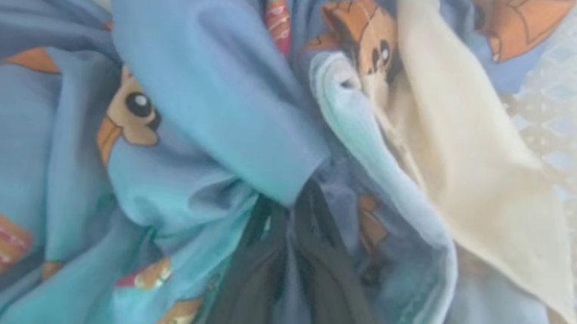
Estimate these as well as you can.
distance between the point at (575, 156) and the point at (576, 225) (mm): 24
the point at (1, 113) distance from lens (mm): 114
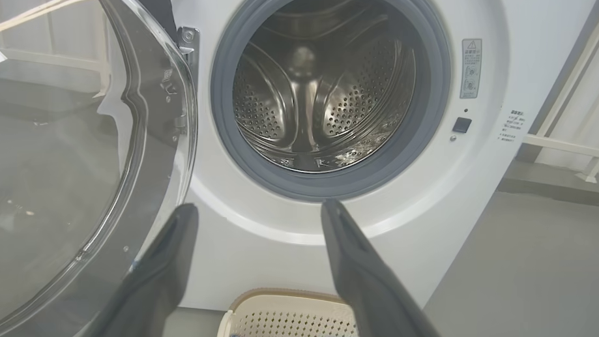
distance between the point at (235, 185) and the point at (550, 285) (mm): 989
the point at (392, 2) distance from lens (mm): 408
